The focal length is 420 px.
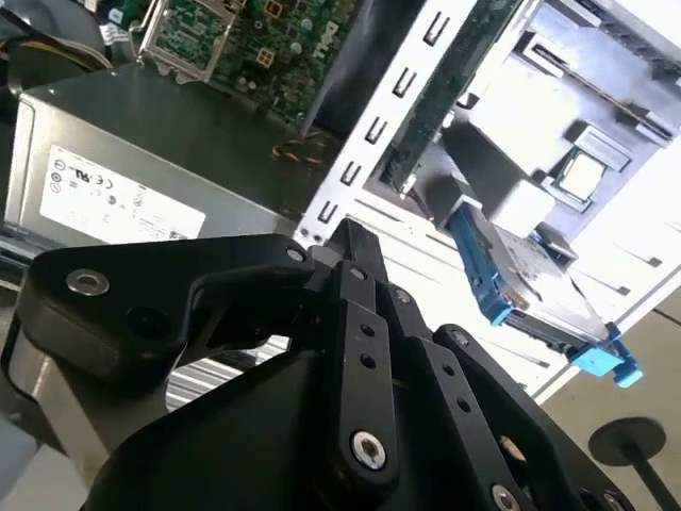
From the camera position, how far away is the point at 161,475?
5.3cm

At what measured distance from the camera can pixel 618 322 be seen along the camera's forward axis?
0.454 meters

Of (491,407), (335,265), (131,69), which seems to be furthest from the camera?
(131,69)

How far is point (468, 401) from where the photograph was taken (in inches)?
3.30

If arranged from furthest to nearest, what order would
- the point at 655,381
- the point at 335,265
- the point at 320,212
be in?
the point at 655,381
the point at 320,212
the point at 335,265

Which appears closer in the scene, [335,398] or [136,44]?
[335,398]

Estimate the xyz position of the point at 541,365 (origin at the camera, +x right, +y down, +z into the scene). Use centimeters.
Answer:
(23.5, 12.9, 48.8)

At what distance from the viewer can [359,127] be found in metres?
0.179

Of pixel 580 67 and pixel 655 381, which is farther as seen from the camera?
pixel 655 381

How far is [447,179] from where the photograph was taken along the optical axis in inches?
14.22

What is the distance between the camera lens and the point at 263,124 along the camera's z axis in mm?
317

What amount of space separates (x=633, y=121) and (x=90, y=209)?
14.85 inches

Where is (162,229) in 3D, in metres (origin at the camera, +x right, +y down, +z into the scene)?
(-0.095, -0.014, 0.224)

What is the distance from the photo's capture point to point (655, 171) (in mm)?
364

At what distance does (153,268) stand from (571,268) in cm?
42.9

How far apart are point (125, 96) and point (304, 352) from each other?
21.7 centimetres

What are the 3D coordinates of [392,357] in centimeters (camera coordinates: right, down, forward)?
(1.3, 2.5, 10.5)

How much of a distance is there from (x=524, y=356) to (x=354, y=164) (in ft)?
1.281

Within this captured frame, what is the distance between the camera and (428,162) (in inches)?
13.96

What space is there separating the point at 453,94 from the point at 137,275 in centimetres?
23.9

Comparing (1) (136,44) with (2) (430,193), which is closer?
(1) (136,44)

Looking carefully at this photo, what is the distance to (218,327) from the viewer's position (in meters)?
0.100

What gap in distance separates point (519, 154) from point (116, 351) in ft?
1.163
